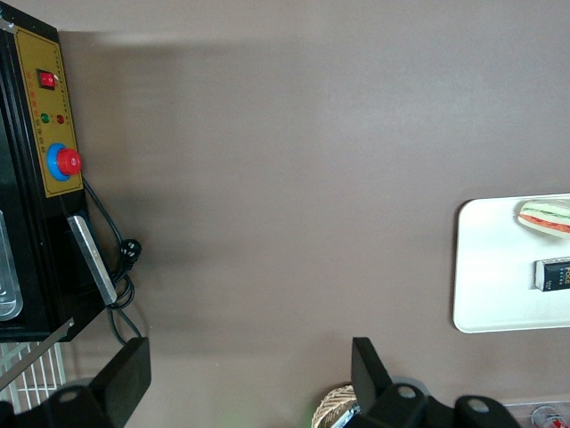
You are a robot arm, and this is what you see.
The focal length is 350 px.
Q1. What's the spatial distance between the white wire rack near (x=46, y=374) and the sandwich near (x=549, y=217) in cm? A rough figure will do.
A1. Roughly 93 cm.

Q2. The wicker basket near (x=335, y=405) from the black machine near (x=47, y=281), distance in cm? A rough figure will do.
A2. Roughly 52 cm.

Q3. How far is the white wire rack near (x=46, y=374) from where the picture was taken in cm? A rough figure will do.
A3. Roughly 65 cm.

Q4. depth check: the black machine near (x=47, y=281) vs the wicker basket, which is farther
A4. The wicker basket.

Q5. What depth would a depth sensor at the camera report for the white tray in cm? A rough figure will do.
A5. Roughly 63 cm.

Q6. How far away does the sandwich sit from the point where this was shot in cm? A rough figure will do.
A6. Roughly 55 cm.

